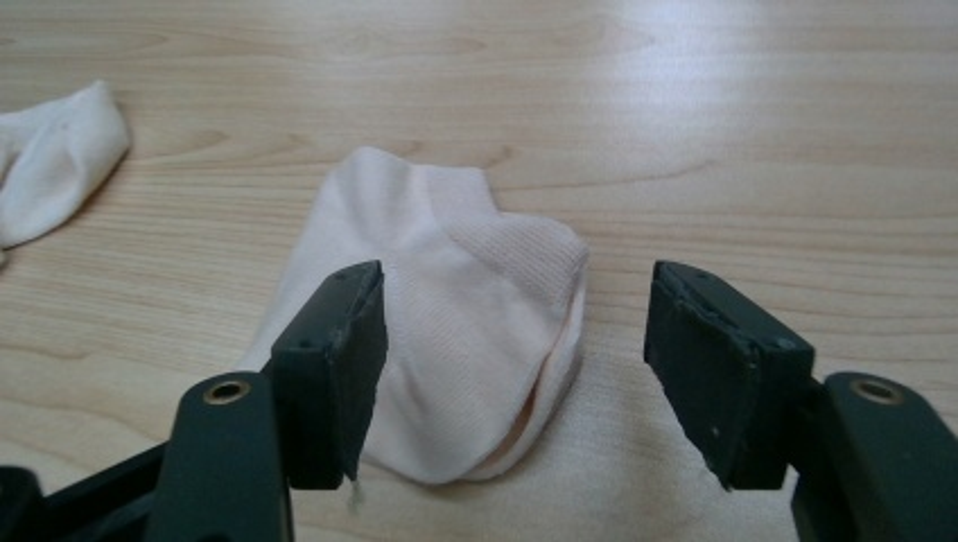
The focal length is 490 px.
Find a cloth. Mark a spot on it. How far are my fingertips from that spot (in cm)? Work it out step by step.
Where the fingertips would meet: pixel (516, 299), depth ≈ 11.2 cm
Cloth: pixel (484, 265), depth ≈ 12.9 cm
Ahead = object depth − fingertip depth = 12.9 − 11.2 = 1.7 cm
Right of the fingertips ≈ -0.7 cm
Down from the fingertips ≈ -0.8 cm
Straight-line distance = √(ahead² + right² + down²) = √(1.7² + (-0.7)² + (-0.8)²) = 2.0 cm
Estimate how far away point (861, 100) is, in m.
0.162
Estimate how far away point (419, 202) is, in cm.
15.9
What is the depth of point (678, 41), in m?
0.189
